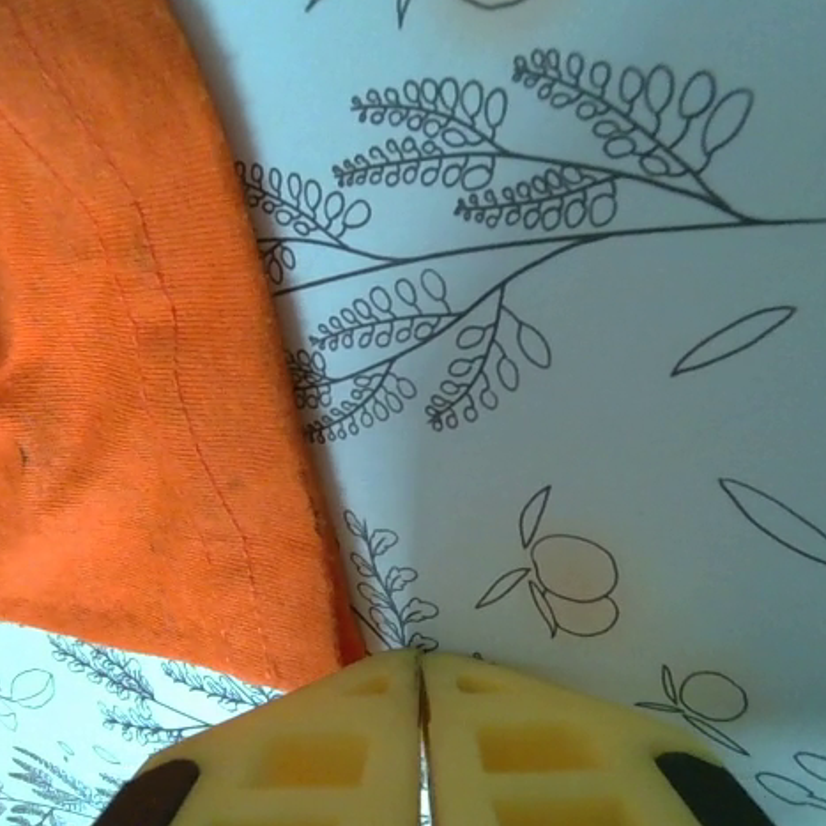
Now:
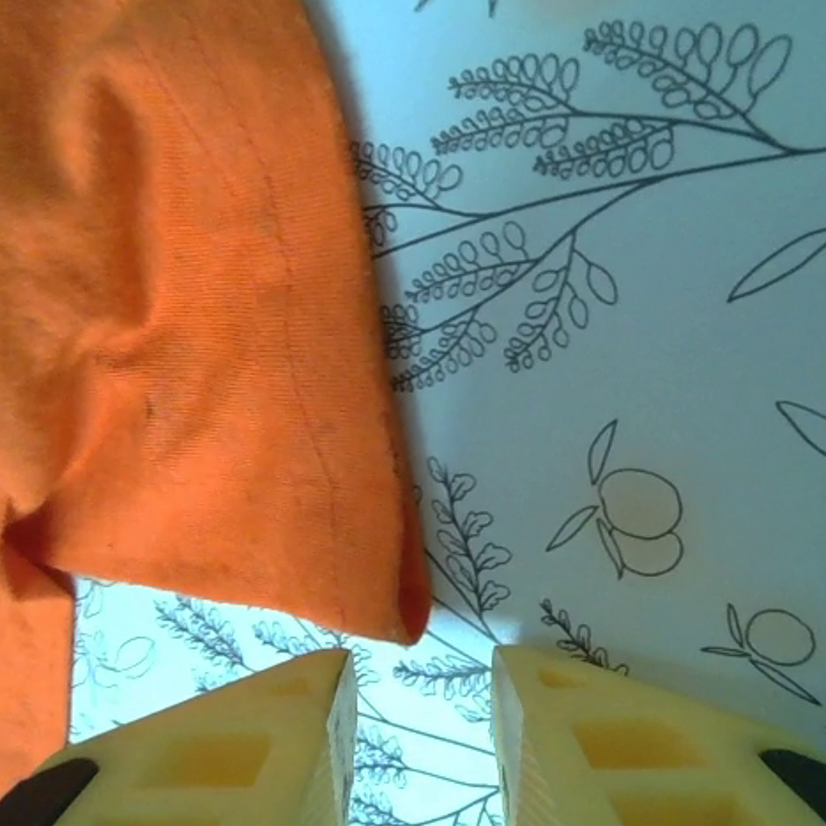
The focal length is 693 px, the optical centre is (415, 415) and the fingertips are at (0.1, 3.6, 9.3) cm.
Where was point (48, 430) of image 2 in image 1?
out of view
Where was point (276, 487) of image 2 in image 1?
[182, 540]
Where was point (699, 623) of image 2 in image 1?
[633, 681]
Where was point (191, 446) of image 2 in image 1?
[79, 493]
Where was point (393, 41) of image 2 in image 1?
[281, 45]
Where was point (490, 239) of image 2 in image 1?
[406, 287]
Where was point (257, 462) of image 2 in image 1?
[158, 513]
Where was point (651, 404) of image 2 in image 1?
[587, 472]
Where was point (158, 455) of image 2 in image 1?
[40, 502]
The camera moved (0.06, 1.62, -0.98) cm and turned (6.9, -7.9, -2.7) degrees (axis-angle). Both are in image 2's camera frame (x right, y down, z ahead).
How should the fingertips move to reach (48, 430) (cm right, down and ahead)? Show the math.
Same point in image 1: out of view, so can't triangulate
Depth ≈ 11.5 cm
Right of the camera = (x - centre x) * depth / focal length = (48 - 415) * 11.5 / 693 = -6.1 cm
Down from the camera = (y - centre y) * depth / focal length = (430 - 415) * 11.5 / 693 = 0.2 cm
Offset = (right, down, depth) - fingertips = (-6.1, 0.2, 11.5) - (0.1, 3.6, 9.3) = (-6.2, -3.4, 2.2) cm
Between the fingers? no
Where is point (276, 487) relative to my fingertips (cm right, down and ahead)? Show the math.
Same point in image 1: (182, 540)
Lens distortion: small
Without the rotation = (182, 540) rotated by (-6.9, 7.9, 2.7) degrees = (272, 613)
Parallax in y = 613 - 487 = 126 px
Pixels from centre = 613 - 415 = 198 px
Depth = (focal length * move down - pixels from centre * move ahead) / parallax = (693 * 1.62 - 198 * (-0.98)) / 126 = (1122.66 - (-194.04)) / 126 = 1316.7 / 126 = 10.5 cm
Right of the camera = (x - centre x) * depth / focal length = (276 - 415) * 10.5 / 693 = -2.1 cm
Down from the camera = (y - centre y) * depth / focal length = (487 - 415) * 10.5 / 693 = 1.1 cm
Offset = (right, down, depth) - fingertips = (-2.1, 1.1, 10.5) - (0.1, 3.6, 9.3) = (-2.2, -2.5, 1.2) cm
Between the fingers? no
